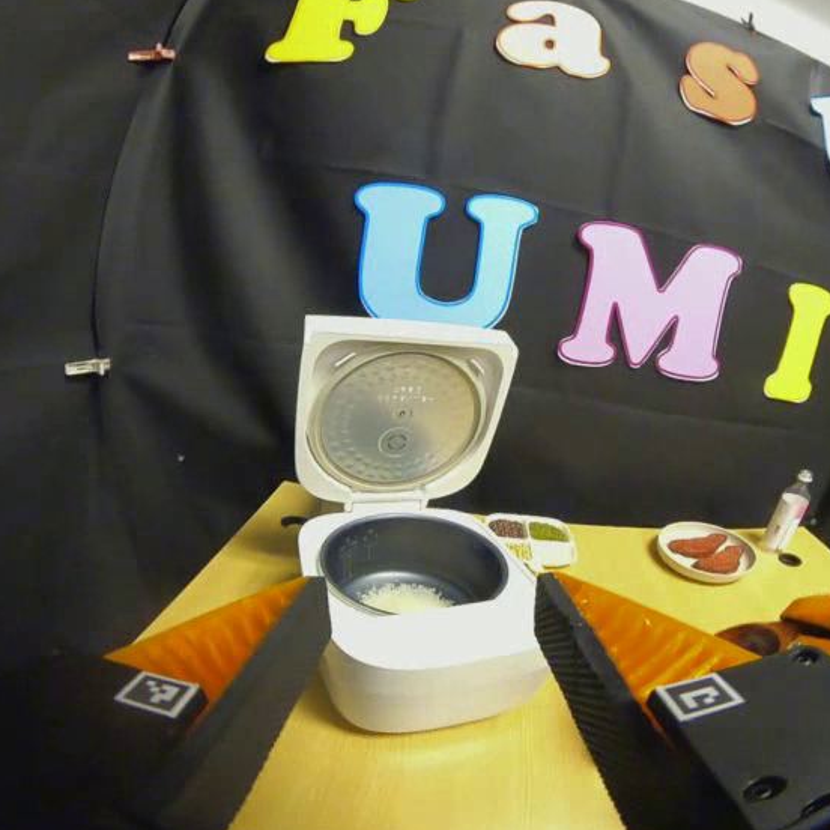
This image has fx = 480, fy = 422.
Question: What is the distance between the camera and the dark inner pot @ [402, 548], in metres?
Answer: 0.547 metres.

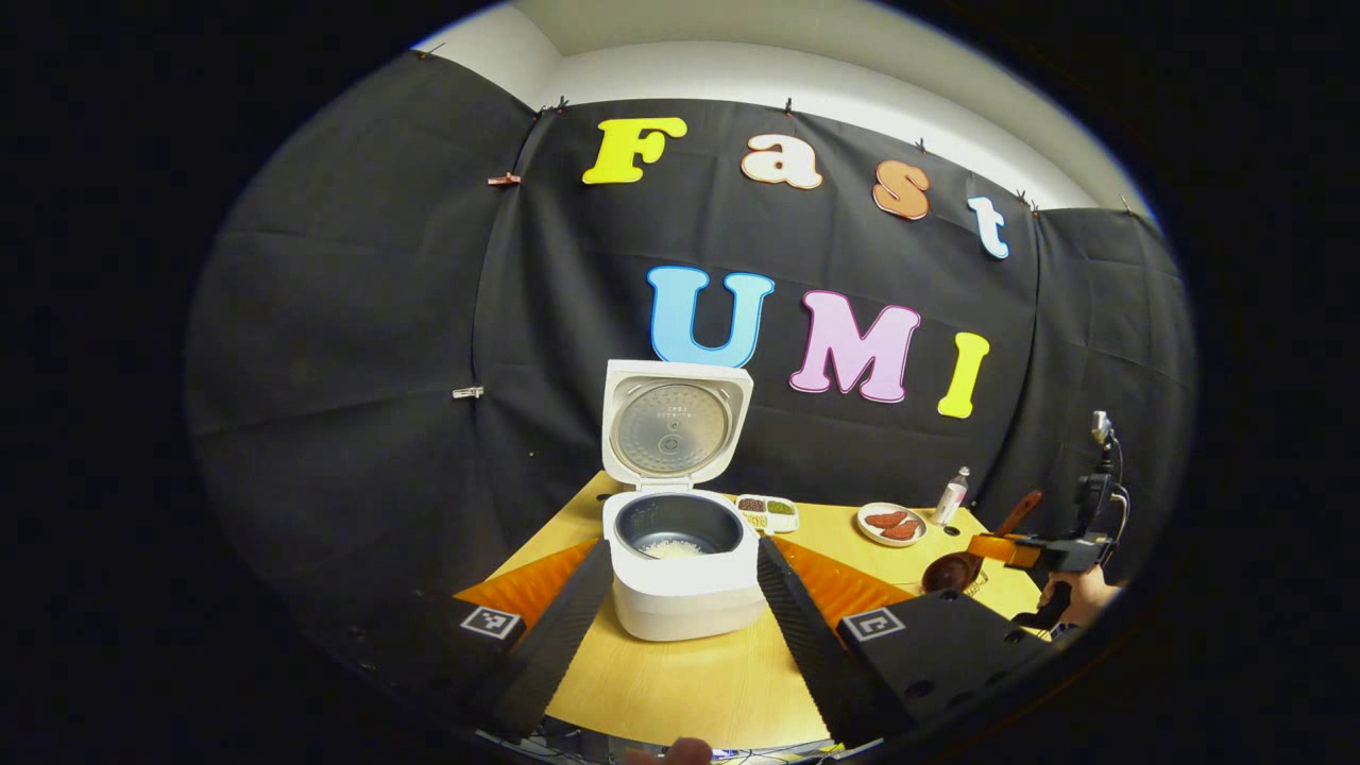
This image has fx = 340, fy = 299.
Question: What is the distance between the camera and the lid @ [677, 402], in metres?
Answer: 0.537 metres.

